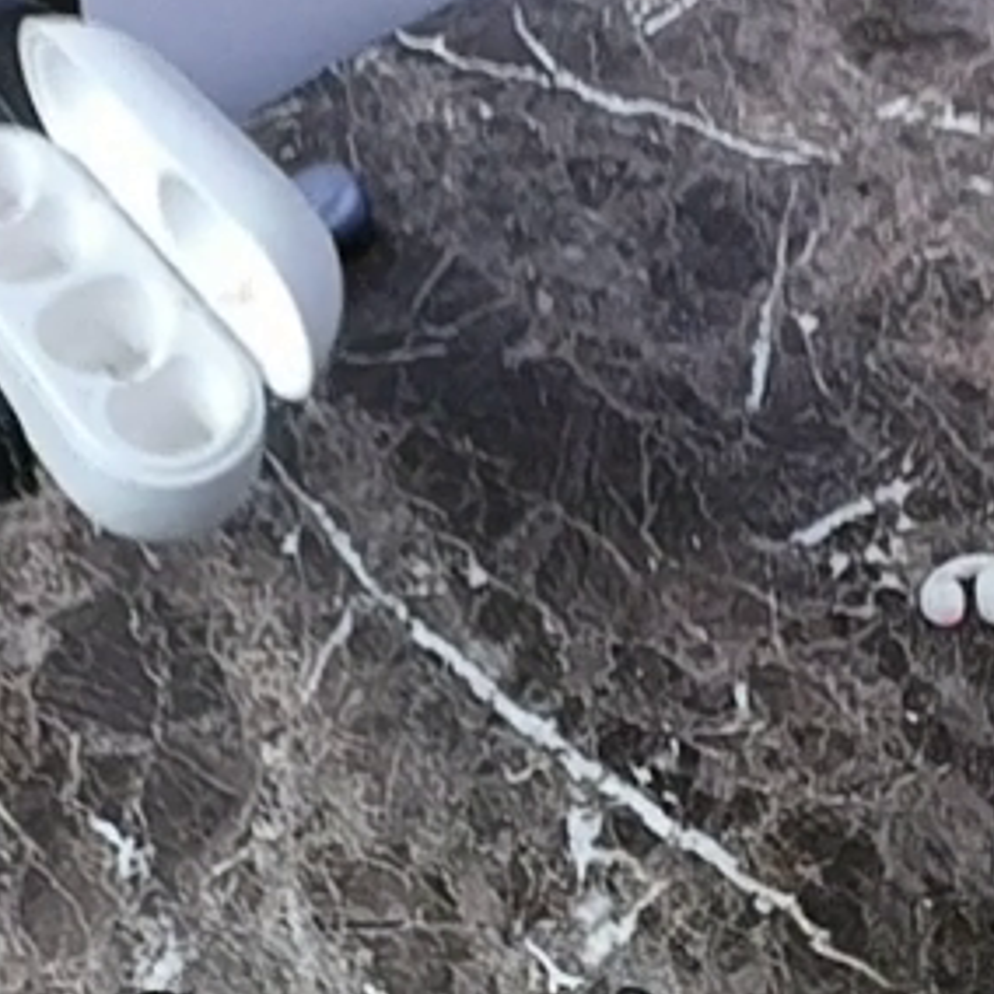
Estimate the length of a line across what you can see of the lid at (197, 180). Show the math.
Actual size: about 1.8 cm
Endpoints: (141, 230), (246, 137)
Size in the image = sqrt((246 - 141)^2 + (230 - 137)^2) = 140 px
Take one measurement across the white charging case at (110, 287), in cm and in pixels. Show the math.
Actual size: about 4.3 cm
Endpoints: (5, 393), (253, 145)
Size in the image = sqrt((253 - 5)^2 + (393 - 145)^2) = 351 px
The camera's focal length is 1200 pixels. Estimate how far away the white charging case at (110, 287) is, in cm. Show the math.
Distance = focal length * actual size / size in the image = 1200 * 4.3 / 351 = 14.7 cm
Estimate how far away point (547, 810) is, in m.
0.302
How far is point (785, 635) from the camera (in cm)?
30.9
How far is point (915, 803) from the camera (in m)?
0.263
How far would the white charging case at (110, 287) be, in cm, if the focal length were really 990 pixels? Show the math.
Distance = focal length * actual size / size in the image = 990 * 4.3 / 351 = 12.1 cm
